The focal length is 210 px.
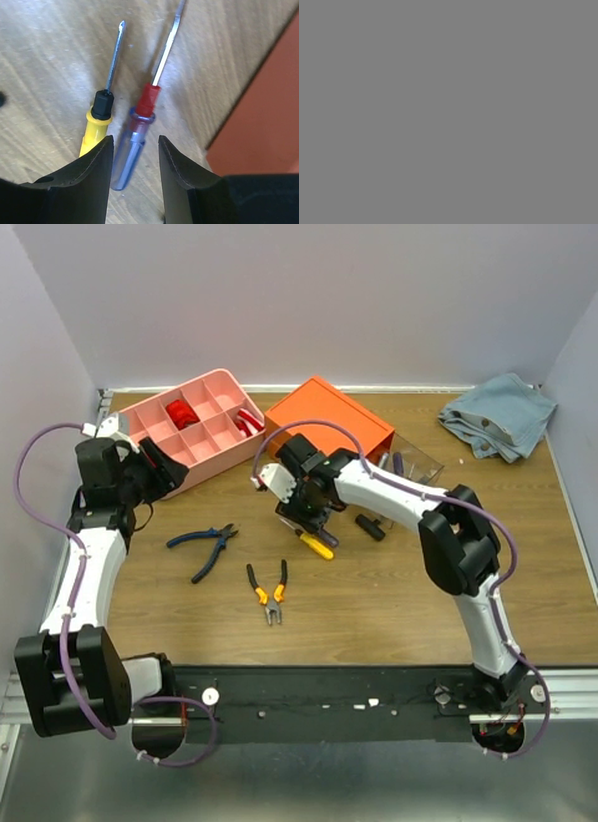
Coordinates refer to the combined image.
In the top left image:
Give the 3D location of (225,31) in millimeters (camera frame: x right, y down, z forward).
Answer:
(52, -56, 142)

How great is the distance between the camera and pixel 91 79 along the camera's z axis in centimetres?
14.7

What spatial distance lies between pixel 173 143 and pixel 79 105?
0.289 feet

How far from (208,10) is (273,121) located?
83 millimetres

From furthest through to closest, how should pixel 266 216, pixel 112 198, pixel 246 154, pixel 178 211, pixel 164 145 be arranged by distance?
pixel 112 198 > pixel 246 154 > pixel 164 145 > pixel 178 211 > pixel 266 216

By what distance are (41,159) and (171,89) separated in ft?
0.420

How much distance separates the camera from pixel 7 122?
0.154 meters

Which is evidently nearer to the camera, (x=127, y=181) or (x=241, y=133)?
(x=241, y=133)

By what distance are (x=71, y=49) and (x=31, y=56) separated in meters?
0.027

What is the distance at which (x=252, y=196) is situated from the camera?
3.2 cm

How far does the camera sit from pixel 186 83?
0.158m

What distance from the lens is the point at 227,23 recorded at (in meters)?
0.140

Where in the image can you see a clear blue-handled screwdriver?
(147, 103)

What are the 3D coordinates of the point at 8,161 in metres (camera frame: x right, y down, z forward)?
(-0.122, 0.043, 0.173)

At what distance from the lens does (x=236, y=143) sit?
0.509 feet

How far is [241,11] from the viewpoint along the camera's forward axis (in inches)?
5.41

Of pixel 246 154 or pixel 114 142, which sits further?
pixel 114 142

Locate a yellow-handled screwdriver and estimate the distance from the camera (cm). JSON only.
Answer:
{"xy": [97, 128], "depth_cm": 14.8}

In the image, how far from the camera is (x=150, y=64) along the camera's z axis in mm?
147
